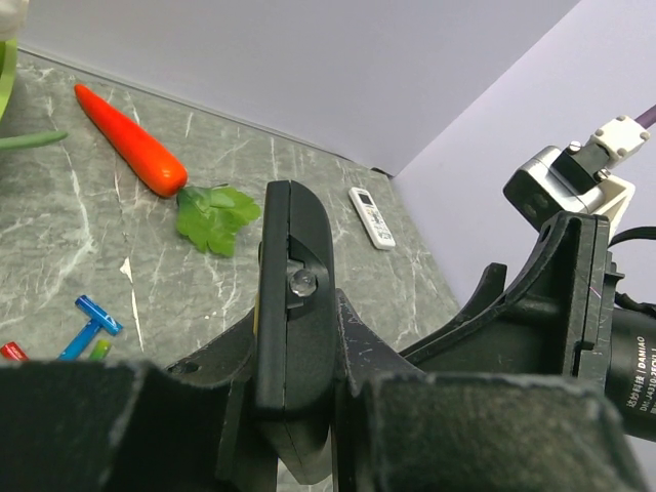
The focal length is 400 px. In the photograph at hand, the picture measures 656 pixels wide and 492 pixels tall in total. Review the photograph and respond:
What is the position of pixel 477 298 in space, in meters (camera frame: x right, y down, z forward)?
(0.091, 0.031, 0.243)

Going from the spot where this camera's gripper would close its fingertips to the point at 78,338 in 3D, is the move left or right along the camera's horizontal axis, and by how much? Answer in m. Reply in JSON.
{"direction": "left", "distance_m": 0.192}

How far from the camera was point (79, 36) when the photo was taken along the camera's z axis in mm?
495

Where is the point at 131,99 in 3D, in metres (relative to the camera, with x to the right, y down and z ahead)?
(-0.263, -0.200, 0.536)

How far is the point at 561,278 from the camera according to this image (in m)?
0.151

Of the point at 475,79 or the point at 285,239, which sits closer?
the point at 285,239

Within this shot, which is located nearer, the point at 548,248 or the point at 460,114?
the point at 548,248

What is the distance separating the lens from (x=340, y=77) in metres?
0.689

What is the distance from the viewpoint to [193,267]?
43.7cm

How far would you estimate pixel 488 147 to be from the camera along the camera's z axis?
0.807 meters

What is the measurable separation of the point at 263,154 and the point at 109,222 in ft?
1.019

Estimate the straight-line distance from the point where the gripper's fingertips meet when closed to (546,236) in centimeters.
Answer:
9.7

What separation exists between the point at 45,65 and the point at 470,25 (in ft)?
2.106

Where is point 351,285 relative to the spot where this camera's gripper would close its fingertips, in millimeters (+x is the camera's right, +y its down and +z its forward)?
(42, 37, 447)

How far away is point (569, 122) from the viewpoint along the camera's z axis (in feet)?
2.309

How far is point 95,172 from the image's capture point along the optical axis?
16.96 inches

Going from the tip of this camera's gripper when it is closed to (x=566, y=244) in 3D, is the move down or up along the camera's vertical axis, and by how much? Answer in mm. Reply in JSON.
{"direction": "up", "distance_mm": 19}

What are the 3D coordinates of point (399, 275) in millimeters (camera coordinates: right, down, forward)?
(126, 46, 700)

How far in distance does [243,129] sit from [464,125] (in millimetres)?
473

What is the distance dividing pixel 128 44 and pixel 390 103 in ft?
1.507

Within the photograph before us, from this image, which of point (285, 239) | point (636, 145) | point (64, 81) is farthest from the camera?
point (64, 81)

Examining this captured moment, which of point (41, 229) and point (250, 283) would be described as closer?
point (41, 229)

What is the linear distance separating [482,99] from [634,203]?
1.146 feet

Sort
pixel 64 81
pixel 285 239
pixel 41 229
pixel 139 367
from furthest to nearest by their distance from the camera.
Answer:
pixel 64 81 > pixel 41 229 > pixel 285 239 > pixel 139 367

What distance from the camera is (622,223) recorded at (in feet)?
2.085

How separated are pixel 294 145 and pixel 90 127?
0.359 m

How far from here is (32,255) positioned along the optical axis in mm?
339
